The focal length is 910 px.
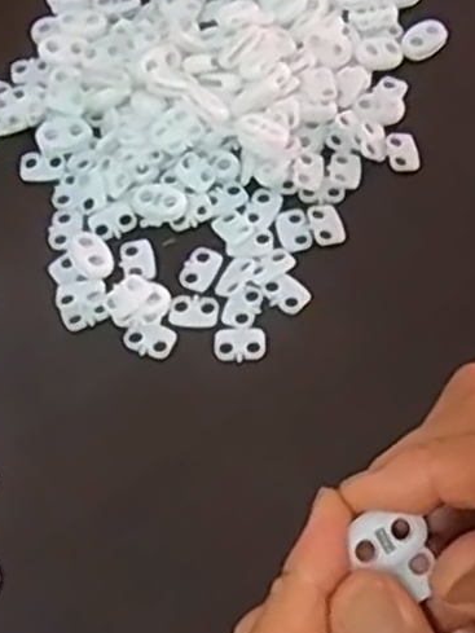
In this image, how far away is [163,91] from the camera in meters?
0.38

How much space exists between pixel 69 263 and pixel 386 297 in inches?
4.86

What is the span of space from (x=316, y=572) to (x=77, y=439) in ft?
0.45

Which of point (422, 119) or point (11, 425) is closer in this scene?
point (11, 425)

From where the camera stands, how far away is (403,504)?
217 mm

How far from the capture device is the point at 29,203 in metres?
0.38

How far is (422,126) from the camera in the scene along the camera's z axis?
0.38 m

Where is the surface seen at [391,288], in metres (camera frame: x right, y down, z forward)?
(0.060, -0.011, 0.351)

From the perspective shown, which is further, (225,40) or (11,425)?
(225,40)

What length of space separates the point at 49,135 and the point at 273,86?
0.10m

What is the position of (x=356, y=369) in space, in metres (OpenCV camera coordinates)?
(0.045, 0.020, 0.343)

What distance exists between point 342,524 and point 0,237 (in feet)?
0.68

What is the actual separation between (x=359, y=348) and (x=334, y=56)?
0.426 feet

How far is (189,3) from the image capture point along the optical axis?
411 mm

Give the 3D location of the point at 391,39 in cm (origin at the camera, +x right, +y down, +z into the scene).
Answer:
(6.8, -12.2, 39.7)

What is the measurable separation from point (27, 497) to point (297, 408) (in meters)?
0.10

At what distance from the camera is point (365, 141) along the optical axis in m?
0.37

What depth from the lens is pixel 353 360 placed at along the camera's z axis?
0.34 m

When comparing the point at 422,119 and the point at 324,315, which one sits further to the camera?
the point at 422,119

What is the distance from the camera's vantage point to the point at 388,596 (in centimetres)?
21.1

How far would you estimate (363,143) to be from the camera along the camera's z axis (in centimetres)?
37.4
